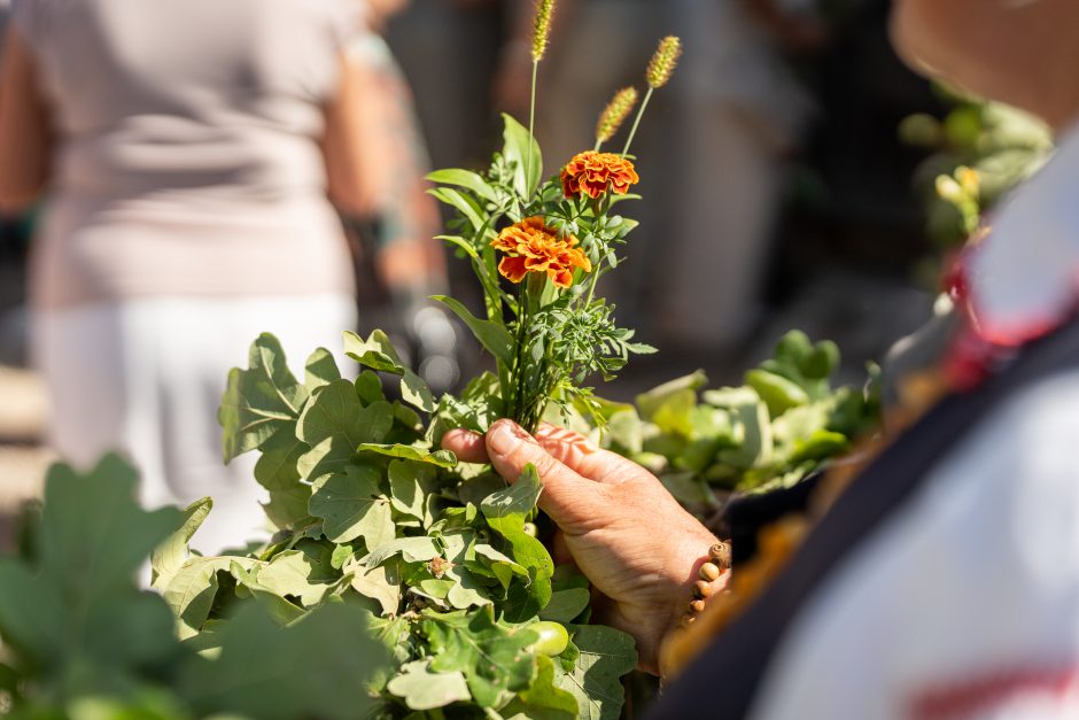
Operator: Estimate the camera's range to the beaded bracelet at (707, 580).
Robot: 88.2 centimeters
